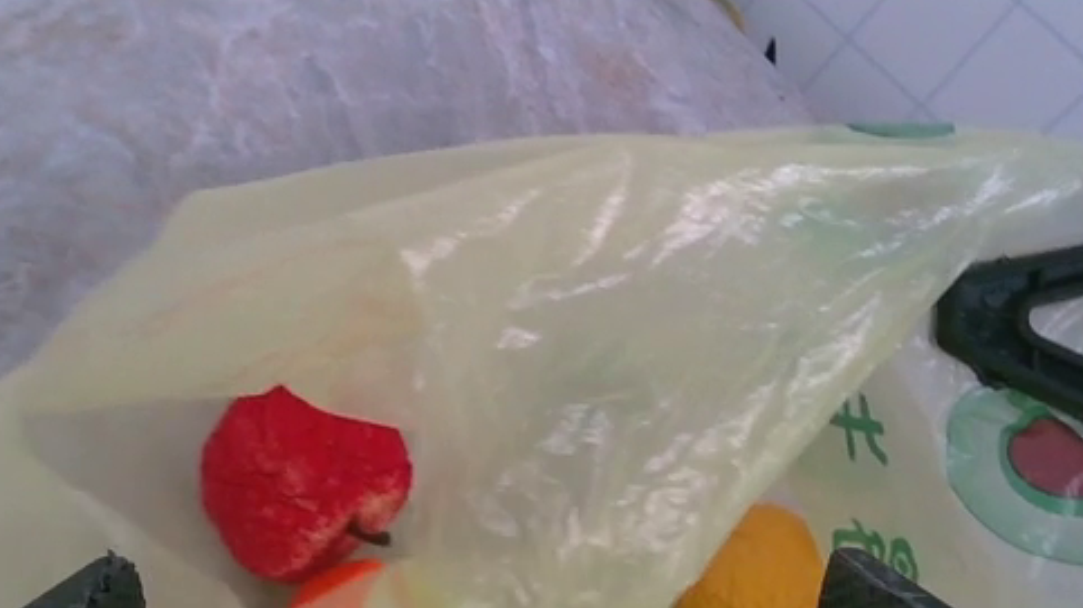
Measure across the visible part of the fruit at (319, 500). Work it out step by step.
True span ≈ 6.3 cm
Edges: (199, 456), (387, 525)
Span in pixels = √((387 − 199)² + (525 − 456)²) = 200 px
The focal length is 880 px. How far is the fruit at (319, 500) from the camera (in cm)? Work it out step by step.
Distance from the camera = focal length × true span ÷ span in pixels = 880 × 6.3 ÷ 200 = 27.7 cm
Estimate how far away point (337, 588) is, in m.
0.25
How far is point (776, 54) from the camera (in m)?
0.71
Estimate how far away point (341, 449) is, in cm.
27.2
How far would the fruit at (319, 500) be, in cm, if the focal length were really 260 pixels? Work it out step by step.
Distance from the camera = focal length × true span ÷ span in pixels = 260 × 6.3 ÷ 200 = 8.2 cm
